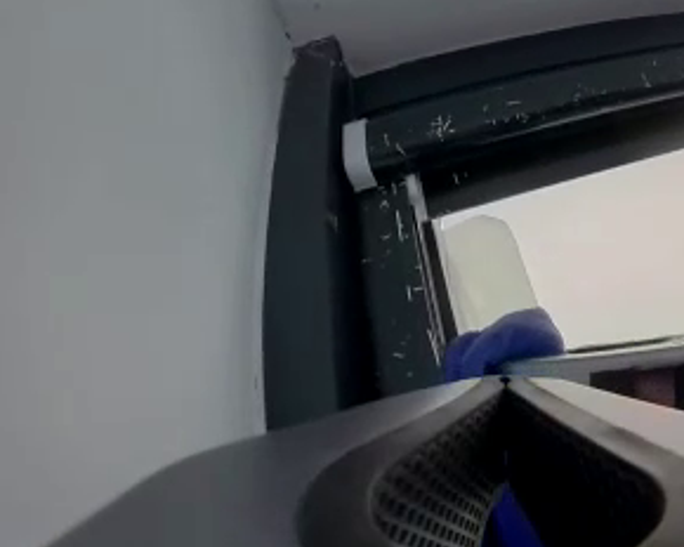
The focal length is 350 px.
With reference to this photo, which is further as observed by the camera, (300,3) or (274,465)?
(300,3)

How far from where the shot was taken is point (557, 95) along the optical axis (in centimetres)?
17.3

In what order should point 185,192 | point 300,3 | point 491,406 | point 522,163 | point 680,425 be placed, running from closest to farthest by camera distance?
point 680,425
point 491,406
point 185,192
point 522,163
point 300,3

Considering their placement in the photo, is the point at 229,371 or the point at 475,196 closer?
the point at 229,371

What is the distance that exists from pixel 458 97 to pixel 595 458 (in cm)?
21.0

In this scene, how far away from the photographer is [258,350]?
0.179 meters

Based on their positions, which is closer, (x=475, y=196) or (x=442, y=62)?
(x=475, y=196)

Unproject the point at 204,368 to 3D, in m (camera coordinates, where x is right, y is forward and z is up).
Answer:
(-0.054, 0.148, -0.037)

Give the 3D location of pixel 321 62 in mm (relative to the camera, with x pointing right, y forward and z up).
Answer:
(-26, 265, 163)

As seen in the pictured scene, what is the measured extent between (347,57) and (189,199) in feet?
0.711

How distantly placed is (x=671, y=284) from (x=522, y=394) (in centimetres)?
21.7

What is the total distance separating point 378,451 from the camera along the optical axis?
76 mm

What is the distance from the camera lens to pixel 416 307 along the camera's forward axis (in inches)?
7.39

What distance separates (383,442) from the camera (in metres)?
0.079

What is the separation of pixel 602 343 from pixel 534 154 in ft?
0.480

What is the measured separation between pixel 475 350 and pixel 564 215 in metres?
0.171

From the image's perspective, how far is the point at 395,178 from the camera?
0.709ft

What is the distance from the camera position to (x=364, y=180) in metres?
0.219

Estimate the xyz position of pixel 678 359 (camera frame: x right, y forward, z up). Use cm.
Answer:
(10.5, 8.3, -3.6)

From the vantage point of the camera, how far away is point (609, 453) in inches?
2.23

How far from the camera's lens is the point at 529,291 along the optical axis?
243 millimetres

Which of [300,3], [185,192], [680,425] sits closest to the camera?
[680,425]

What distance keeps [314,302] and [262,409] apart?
52 mm
